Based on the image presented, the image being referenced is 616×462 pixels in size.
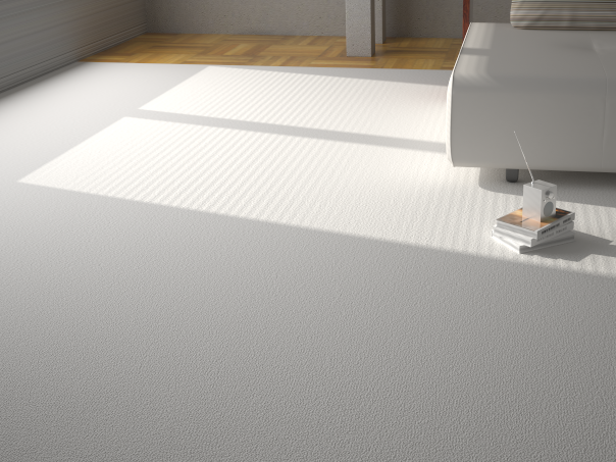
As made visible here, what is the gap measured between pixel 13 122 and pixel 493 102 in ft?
9.64

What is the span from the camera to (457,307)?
2.96m

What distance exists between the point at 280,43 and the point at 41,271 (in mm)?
4709

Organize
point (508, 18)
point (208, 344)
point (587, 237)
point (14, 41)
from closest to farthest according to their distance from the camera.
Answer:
point (208, 344)
point (587, 237)
point (14, 41)
point (508, 18)

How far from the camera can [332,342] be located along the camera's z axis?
2.79 meters

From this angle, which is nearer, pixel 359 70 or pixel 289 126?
pixel 289 126

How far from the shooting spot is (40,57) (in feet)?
21.6

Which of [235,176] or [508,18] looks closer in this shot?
[235,176]

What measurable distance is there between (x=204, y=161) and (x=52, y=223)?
0.96 meters

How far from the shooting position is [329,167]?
14.4 feet

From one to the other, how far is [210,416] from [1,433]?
20.7 inches

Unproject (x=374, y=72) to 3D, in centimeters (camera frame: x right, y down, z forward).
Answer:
(48, -114, 645)

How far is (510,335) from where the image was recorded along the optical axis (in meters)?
2.77

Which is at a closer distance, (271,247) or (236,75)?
(271,247)

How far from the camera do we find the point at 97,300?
3.14 meters

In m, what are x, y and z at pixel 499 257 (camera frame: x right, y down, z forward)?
(0.71, 0.10, 3.32)

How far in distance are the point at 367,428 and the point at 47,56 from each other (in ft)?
16.8

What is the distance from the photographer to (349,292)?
3105mm

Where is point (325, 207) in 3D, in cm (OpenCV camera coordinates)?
(8, -10, 388)

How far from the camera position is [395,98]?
5.70 m

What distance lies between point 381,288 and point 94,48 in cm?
499

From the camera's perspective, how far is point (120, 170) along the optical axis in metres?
4.47

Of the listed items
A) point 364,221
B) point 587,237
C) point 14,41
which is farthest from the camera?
point 14,41
